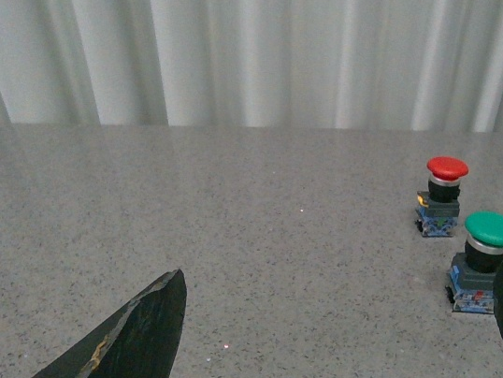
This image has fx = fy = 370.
### What's the depth of the red-capped button at column 447, row 168 in this frame? (Unit: mm) No need to be exact.
I'd say 349 millimeters.

### Looking at the red-capped button at column 447, row 168, how wide is it? (Unit: mm) No need to be exact.
36 millimeters wide.

### Say the depth of the green button at column 491, row 227. (Unit: mm) No need to be exact.
Approximately 265 millimeters.

